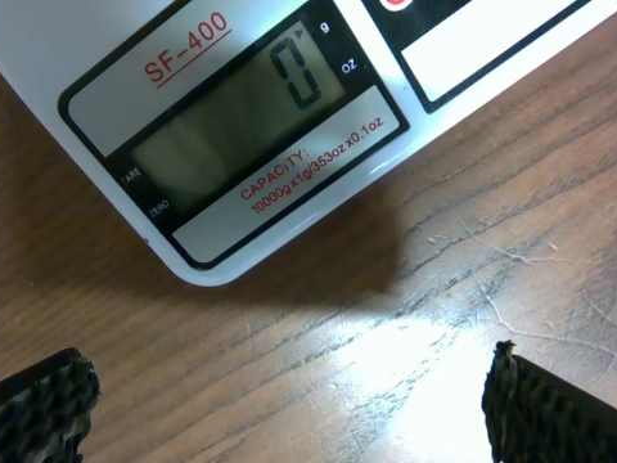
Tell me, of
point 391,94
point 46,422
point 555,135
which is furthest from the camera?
point 555,135

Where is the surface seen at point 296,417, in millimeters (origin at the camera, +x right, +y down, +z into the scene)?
(-4, 62, 139)

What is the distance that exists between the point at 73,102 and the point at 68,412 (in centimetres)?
7.0

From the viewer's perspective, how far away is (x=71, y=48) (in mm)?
94

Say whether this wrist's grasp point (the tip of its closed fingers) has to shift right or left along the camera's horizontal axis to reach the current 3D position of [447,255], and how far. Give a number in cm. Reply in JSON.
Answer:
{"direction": "right", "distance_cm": 4.7}

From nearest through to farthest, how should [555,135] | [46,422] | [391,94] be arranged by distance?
[46,422] < [391,94] < [555,135]

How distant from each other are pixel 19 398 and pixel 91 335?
6.2 centimetres

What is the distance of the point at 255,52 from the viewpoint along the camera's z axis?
9.8 cm

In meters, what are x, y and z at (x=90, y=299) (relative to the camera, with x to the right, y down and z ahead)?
(-0.069, 0.021, 0.129)

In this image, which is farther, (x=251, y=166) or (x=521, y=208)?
(x=521, y=208)

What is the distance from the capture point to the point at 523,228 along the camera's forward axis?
129 mm

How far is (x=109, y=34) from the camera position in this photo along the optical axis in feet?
0.306

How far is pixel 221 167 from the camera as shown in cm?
10.4

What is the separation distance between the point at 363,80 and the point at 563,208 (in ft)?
0.247

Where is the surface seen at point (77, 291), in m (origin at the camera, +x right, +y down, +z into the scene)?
(-0.073, 0.019, 0.128)

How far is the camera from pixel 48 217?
123 millimetres

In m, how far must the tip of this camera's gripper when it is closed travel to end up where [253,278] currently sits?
0.041

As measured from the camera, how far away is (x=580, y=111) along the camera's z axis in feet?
0.404

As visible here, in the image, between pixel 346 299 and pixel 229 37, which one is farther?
pixel 346 299

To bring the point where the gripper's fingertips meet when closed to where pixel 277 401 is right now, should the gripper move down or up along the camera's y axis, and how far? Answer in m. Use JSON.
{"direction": "down", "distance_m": 0.023}

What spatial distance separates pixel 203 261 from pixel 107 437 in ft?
0.260

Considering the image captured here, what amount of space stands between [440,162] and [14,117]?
0.410 ft

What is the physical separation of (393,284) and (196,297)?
0.062 metres

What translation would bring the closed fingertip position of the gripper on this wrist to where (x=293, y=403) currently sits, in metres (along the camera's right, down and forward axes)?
(0.000, 0.023, 0.043)

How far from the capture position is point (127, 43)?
0.094m

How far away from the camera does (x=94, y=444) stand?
13.9cm

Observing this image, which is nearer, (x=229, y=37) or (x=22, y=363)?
(x=229, y=37)
